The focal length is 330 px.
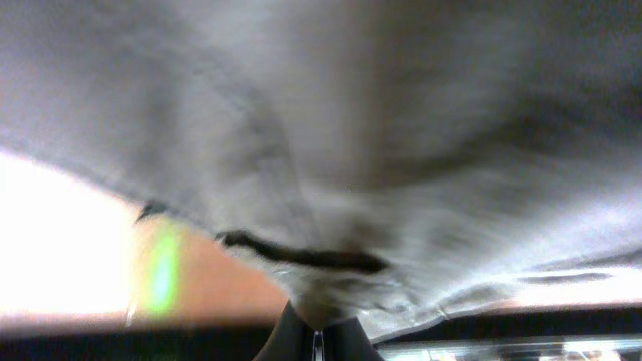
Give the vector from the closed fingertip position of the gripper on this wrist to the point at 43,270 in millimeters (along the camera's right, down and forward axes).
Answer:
(-108, 1, 31)

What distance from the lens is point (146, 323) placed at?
18.9 centimetres

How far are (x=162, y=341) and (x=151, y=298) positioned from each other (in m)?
0.048

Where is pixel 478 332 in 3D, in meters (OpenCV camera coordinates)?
(0.095, 0.092, 0.196)

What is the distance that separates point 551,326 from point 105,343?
0.882 feet

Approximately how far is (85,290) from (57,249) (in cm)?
4.6

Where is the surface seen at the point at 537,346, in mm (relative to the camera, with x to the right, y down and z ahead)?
(133, 102, 199)

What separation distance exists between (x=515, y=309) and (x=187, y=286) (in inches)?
7.49

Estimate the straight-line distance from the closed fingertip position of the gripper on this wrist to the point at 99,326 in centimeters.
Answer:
16.8

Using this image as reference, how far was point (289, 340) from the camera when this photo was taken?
0.061 metres

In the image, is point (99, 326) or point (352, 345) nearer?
point (352, 345)

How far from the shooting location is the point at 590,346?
0.205 m

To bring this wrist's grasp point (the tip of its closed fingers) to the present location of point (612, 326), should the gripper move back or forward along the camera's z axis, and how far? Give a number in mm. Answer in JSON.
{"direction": "forward", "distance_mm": 107}

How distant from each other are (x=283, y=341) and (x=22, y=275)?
0.132 meters

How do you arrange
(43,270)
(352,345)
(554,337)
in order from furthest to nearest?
(554,337) → (43,270) → (352,345)

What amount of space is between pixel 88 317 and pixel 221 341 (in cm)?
7.4

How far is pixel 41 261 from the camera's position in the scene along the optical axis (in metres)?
0.119

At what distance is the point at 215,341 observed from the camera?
0.189 m

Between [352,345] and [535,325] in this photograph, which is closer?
[352,345]

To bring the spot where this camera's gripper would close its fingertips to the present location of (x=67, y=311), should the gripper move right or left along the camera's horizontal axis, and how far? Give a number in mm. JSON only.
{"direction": "left", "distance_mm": 135}

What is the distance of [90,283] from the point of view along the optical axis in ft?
0.456

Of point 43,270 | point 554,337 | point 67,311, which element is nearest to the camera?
point 43,270

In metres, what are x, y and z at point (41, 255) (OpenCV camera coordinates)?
(-0.100, 0.026, 0.114)

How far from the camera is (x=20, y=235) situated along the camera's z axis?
0.101 m

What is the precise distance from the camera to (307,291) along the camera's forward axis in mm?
85

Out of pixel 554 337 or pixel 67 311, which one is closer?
pixel 67 311

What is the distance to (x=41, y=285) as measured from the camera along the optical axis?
14.0cm
